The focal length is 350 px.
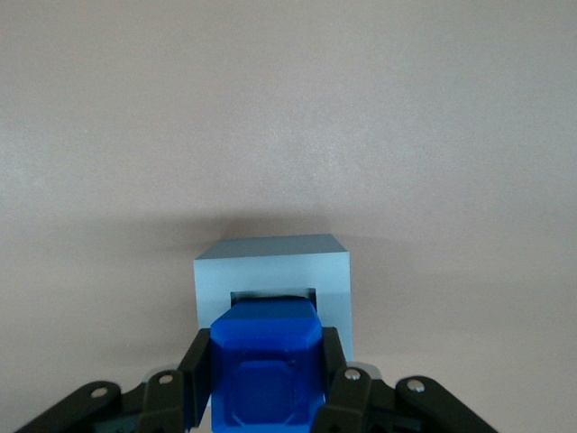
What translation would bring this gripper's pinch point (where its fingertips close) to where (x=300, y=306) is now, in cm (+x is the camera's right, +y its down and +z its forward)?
(1.4, -1.0, 1.3)

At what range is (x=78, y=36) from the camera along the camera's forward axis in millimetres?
261

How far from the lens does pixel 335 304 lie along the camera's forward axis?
0.203 m

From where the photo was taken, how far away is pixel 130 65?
10.37 inches

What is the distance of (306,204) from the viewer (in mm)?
276

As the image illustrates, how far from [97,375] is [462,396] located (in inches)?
12.07

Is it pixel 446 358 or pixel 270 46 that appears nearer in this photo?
pixel 270 46

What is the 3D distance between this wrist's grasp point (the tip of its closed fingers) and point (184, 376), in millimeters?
50

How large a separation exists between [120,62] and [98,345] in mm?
226

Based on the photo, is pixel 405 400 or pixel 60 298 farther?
pixel 60 298

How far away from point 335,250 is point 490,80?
0.192 m

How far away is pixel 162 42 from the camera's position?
263 mm

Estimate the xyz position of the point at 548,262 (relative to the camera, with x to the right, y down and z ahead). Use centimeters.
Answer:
(21.2, 3.8, 28.5)

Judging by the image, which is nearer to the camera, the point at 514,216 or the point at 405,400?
the point at 405,400

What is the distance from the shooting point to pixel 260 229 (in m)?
0.277

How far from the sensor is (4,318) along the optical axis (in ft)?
0.914

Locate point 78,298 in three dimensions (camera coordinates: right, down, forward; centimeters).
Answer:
(-17.3, 6.6, 27.9)

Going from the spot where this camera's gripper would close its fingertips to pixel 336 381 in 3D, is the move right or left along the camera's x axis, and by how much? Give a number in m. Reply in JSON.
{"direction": "right", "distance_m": 0.023}

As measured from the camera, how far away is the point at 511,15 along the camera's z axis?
0.873 ft

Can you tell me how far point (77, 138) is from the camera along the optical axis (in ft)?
0.877

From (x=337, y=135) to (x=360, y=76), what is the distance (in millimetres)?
49

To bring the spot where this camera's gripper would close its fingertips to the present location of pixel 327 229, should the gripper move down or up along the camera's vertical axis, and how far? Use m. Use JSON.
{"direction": "up", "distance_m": 0.043}

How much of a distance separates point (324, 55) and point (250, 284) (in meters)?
0.182

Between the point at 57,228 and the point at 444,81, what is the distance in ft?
1.072

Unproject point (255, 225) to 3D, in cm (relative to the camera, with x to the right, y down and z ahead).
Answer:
(-2.9, 0.6, 27.7)
